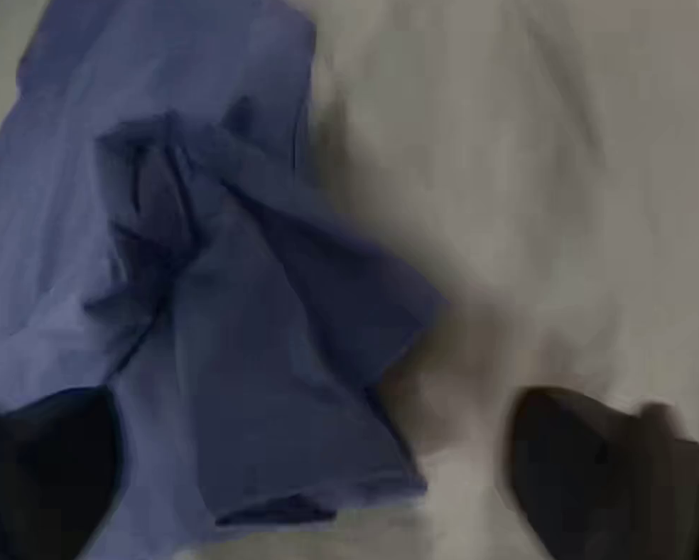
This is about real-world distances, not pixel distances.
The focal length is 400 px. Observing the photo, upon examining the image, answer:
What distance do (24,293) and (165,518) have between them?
0.172 m

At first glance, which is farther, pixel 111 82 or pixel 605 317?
pixel 111 82

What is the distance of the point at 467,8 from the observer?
5.03 inches

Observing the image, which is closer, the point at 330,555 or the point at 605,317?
the point at 605,317

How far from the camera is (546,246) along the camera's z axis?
0.114 meters

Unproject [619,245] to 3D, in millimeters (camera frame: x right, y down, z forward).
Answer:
(82, -7, 106)

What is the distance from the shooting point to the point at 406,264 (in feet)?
0.425

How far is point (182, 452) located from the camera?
15.2 cm

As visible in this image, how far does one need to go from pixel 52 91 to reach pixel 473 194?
0.313 m

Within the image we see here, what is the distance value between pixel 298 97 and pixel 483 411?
0.442 ft

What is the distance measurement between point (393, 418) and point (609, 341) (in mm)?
71

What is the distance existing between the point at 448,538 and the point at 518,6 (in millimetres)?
189

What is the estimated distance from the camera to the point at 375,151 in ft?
0.451

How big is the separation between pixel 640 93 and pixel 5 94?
501mm

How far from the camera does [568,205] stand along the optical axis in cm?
11.3

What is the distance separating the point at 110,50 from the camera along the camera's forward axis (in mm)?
207

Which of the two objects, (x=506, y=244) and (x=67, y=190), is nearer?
(x=506, y=244)

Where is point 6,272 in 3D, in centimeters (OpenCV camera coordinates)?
(-24.7, 0.5, 22.2)

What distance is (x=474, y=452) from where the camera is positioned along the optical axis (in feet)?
0.387

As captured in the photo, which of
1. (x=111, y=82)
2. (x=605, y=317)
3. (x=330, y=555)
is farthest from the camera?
(x=111, y=82)

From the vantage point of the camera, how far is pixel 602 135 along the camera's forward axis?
109mm

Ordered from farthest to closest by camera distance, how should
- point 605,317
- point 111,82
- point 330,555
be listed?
1. point 111,82
2. point 330,555
3. point 605,317

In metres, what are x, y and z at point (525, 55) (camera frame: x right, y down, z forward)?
(0.065, -0.076, 0.119)
